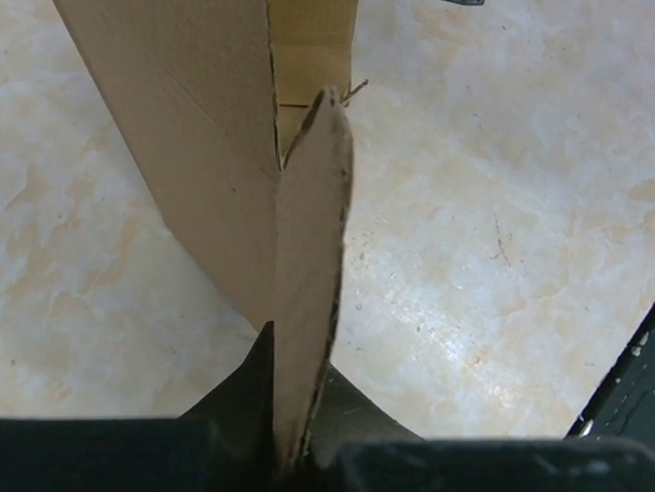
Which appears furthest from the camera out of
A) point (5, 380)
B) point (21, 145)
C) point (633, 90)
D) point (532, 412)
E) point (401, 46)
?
point (633, 90)

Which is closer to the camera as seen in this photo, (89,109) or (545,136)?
(89,109)

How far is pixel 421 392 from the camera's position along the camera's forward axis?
11.50 inches

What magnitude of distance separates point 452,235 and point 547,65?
0.138 meters

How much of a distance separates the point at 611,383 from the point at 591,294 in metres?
0.052

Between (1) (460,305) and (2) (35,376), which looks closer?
(2) (35,376)

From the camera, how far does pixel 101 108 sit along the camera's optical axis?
0.290 m

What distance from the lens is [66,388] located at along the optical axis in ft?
0.830

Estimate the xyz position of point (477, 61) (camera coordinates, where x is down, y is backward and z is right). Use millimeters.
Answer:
(-116, -351, 94)

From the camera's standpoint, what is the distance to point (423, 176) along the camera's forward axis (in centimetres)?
32.4

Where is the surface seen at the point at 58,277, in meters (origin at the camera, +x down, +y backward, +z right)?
(0.016, -0.264, -0.138)

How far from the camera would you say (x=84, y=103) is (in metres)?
0.289

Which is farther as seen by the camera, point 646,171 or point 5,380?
point 646,171

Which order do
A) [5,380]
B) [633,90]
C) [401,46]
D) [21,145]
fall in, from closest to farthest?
[5,380] < [21,145] < [401,46] < [633,90]

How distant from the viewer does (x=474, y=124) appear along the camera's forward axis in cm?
34.0

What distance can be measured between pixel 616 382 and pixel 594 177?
125mm

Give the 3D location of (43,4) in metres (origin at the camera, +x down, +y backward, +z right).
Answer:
(-0.137, -0.297, -0.162)

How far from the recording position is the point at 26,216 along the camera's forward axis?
0.879ft

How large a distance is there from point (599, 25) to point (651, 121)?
0.243ft

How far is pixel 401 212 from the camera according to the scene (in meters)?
0.315

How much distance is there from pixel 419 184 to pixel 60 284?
0.674 ft

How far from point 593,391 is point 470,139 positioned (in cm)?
16.3

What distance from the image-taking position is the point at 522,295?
0.319m
